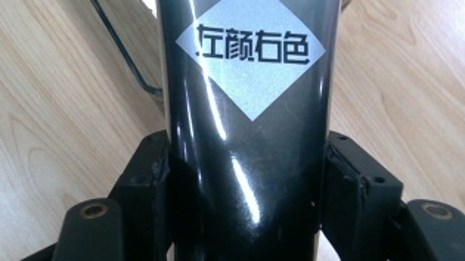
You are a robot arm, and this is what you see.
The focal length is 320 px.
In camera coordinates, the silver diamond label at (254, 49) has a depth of 0.073 metres.
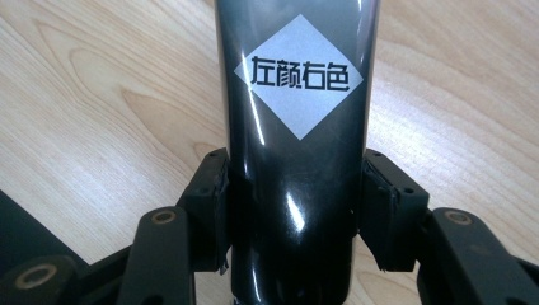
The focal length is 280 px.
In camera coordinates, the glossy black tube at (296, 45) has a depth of 0.071 metres.
